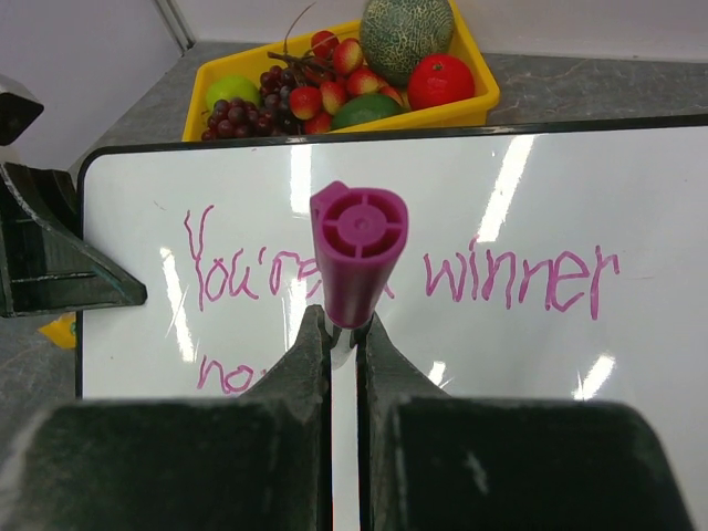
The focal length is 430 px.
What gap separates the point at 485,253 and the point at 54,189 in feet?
0.998

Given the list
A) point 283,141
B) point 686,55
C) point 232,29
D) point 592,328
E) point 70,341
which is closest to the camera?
point 592,328

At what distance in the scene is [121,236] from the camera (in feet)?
1.001

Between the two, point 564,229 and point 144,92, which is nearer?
point 564,229

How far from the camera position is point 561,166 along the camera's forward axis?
232 millimetres

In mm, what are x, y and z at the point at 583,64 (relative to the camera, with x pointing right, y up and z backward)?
(294, 256, -544)

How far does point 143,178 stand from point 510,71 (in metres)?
0.484

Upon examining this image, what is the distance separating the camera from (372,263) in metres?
0.063

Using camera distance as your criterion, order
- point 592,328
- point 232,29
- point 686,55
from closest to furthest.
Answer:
point 592,328
point 686,55
point 232,29

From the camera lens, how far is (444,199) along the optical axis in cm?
24.6

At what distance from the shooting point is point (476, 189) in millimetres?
243

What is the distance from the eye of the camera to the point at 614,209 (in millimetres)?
227

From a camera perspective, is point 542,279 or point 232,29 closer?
point 542,279

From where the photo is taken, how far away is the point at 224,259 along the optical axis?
0.286 m

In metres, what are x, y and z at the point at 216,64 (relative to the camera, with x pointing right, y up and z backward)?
(-0.197, 0.292, -0.623)

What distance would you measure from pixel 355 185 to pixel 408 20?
1.118ft

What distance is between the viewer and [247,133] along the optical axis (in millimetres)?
527

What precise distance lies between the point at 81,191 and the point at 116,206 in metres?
0.033

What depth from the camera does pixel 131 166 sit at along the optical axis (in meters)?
0.309

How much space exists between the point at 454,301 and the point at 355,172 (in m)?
0.094

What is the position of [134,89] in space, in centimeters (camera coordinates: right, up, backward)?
(-40.9, 33.2, -80.4)

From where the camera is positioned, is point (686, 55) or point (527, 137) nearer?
point (527, 137)

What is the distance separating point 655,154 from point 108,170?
1.138 ft
